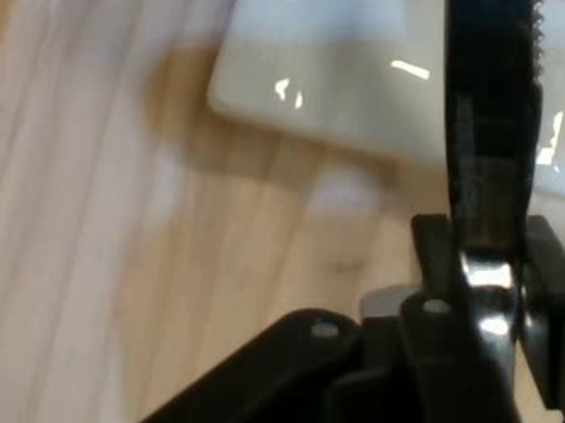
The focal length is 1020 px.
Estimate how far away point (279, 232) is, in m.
0.242
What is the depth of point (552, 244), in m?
0.168
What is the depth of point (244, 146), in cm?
24.4
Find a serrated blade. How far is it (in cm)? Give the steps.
Location: (491, 46)
Edges: (447, 20), (535, 20)
Span in the image = 535 − 447 = 88 px
Real span ≈ 1.4 cm
Depth = focal length × real span / span in the image = 1020 × 1.4 / 88 = 16.2 cm
